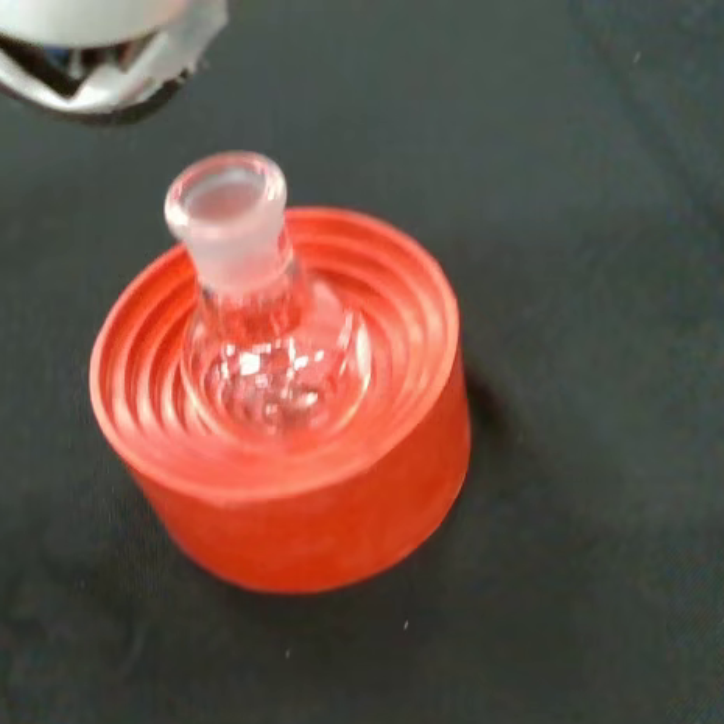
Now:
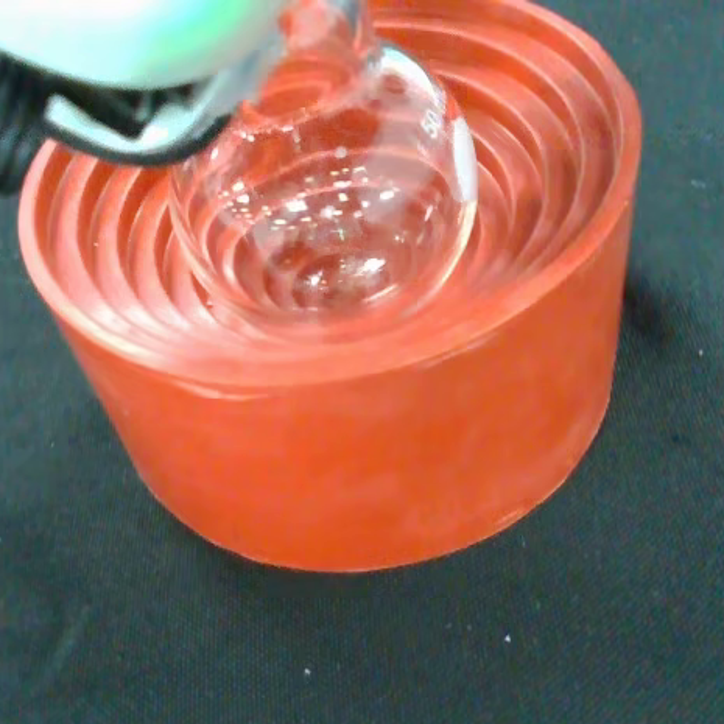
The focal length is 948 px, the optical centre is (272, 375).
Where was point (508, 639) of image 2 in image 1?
[407, 623]
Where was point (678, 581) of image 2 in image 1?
[502, 584]
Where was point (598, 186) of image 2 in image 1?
[437, 360]
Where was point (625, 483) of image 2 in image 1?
[473, 524]
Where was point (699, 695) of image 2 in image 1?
[511, 651]
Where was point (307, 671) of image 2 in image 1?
[288, 652]
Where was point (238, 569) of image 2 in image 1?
[240, 593]
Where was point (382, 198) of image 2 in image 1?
[313, 366]
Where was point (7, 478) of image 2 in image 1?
[81, 542]
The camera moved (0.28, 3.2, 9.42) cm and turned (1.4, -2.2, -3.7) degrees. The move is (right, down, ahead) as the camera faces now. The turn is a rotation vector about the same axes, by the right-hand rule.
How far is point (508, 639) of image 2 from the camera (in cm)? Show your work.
Same point in image 1: (407, 623)
Lens distortion: small
Corrected for the turn = (407, 623) rotated by (-1.4, 2.2, 3.7) degrees = (428, 659)
Parallax in x = 428 - 508 = -80 px
Pixels from centre = 428 - 272 = 156 px
Depth = (focal length × move right - pixels from centre × move ahead) / parallax = (948 × 0.28 - 156 × 9.42) / (-80) = (265.44 - 1469.52) / (-80) = -1204.08 / (-80) = 15.1 cm
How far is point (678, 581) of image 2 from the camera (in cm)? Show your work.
Same point in image 1: (502, 584)
Lens distortion: small
Corrected for the turn = (502, 584) rotated by (-1.4, 2.2, 3.7) degrees = (527, 626)
Parallax in x = 527 - 678 = -151 px
Pixels from centre = 527 - 272 = 255 px
Depth = (focal length × move right - pixels from centre × move ahead) / parallax = (948 × 0.28 - 255 × 9.42) / (-151) = (265.44 - 2402.1) / (-151) = -2136.66 / (-151) = 14.2 cm
